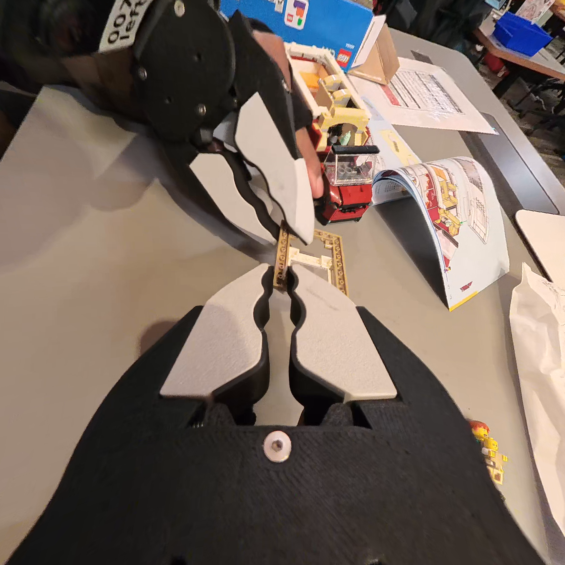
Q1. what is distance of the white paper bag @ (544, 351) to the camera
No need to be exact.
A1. approx. 211 mm

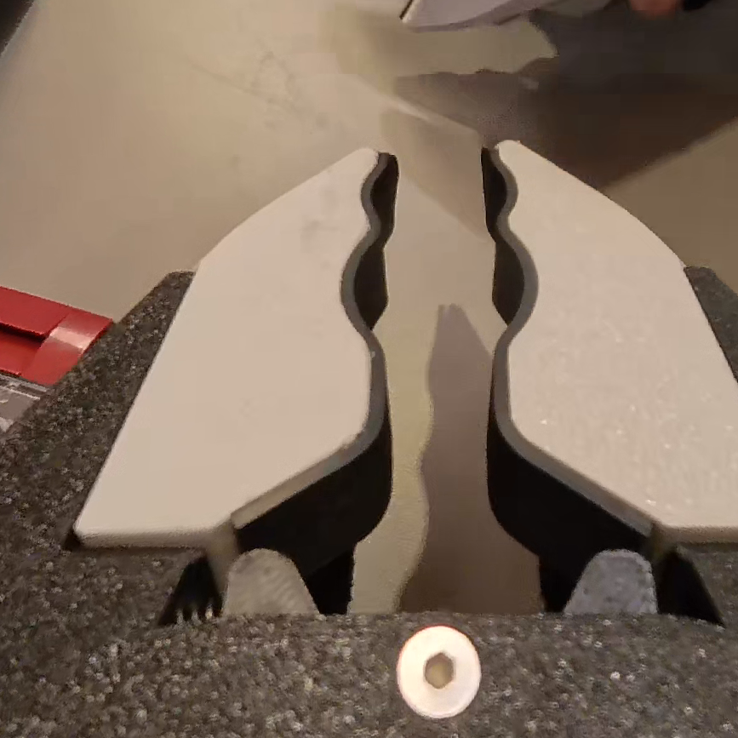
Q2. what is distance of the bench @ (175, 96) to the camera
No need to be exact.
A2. approx. 200 mm

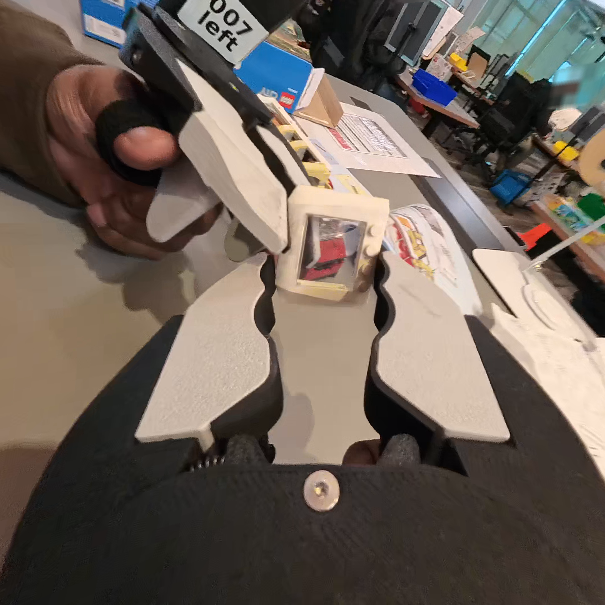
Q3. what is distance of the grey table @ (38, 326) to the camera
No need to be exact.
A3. approx. 179 mm

